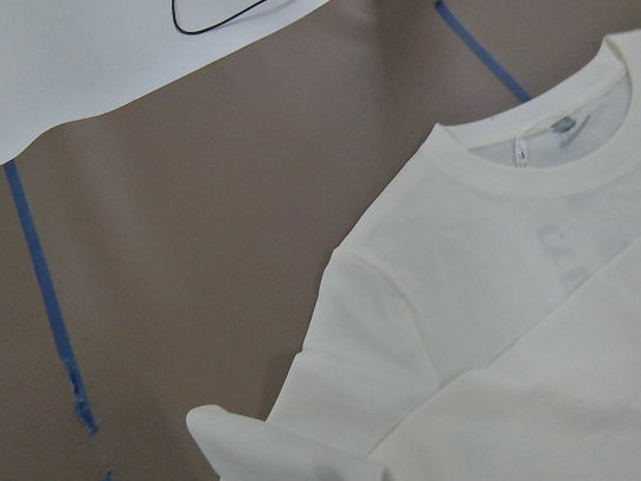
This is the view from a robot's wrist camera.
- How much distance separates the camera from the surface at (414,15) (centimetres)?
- About 50.4 cm
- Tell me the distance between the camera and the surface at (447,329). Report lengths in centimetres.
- About 36.5 cm
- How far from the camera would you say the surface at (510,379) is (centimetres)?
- About 34.3 cm
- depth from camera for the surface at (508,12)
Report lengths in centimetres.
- About 49.4 cm
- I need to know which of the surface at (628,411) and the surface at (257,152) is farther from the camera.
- The surface at (257,152)
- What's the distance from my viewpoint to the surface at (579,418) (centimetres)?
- About 32.6 cm
